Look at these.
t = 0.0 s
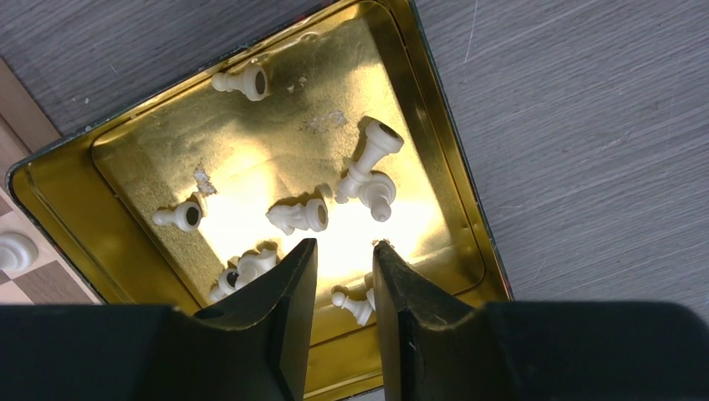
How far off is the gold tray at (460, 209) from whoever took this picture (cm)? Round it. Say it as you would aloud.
twenty centimetres
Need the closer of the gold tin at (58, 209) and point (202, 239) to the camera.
the gold tin at (58, 209)
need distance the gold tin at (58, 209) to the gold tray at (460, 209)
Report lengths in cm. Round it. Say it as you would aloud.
nineteen centimetres
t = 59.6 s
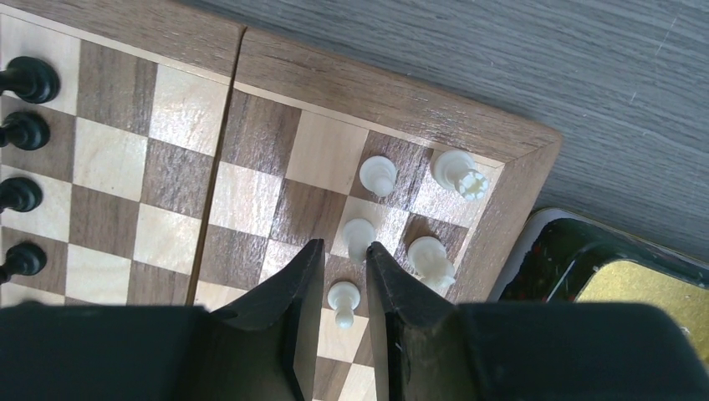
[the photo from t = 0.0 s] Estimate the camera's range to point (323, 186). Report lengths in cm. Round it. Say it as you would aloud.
nineteen centimetres
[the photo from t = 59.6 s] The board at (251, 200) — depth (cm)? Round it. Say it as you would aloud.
sixteen centimetres
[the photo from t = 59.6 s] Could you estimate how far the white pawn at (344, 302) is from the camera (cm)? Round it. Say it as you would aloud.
seventeen centimetres
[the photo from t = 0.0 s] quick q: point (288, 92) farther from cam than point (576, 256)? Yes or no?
no
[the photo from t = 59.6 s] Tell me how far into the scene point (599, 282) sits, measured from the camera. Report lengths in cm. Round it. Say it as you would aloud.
fifteen centimetres
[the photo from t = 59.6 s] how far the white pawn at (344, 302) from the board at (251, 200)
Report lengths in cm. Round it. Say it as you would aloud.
six centimetres
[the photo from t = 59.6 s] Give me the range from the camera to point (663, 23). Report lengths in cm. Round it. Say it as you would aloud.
seventeen centimetres
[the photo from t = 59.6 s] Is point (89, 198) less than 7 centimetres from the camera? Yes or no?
no
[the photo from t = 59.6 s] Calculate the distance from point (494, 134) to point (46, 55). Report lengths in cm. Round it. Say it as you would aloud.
eighteen centimetres
